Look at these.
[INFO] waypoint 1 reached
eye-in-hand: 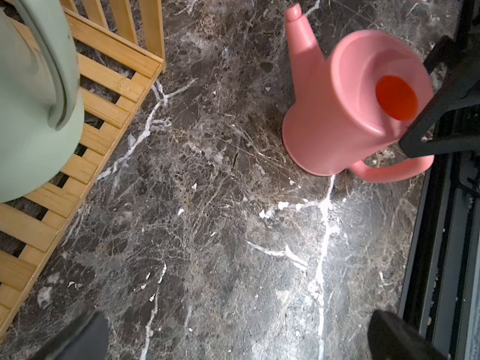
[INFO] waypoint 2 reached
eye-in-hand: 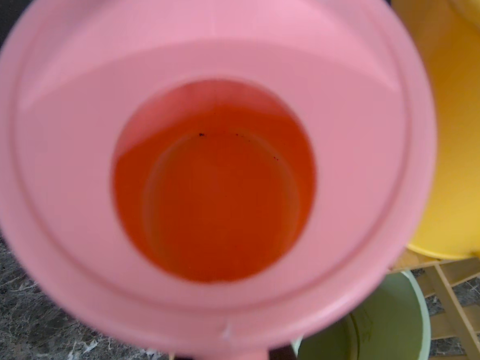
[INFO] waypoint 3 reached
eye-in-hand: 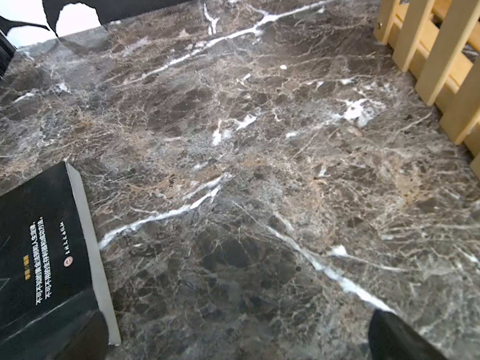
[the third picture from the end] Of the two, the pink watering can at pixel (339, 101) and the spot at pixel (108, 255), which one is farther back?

spot at pixel (108, 255)

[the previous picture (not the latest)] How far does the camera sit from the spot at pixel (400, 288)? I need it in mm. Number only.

206

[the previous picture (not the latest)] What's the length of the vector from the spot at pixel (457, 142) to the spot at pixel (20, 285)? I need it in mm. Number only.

578

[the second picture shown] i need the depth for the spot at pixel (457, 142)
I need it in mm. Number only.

103

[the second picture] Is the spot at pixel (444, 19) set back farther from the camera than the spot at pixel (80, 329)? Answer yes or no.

No

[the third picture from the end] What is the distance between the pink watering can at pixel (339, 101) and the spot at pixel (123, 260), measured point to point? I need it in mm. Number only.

238

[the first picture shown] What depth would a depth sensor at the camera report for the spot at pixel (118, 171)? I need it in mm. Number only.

284

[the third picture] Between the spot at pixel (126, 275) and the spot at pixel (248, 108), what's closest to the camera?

spot at pixel (126, 275)

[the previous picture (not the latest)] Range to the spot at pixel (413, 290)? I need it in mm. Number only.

200

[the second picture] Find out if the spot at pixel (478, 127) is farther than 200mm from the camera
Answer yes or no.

No

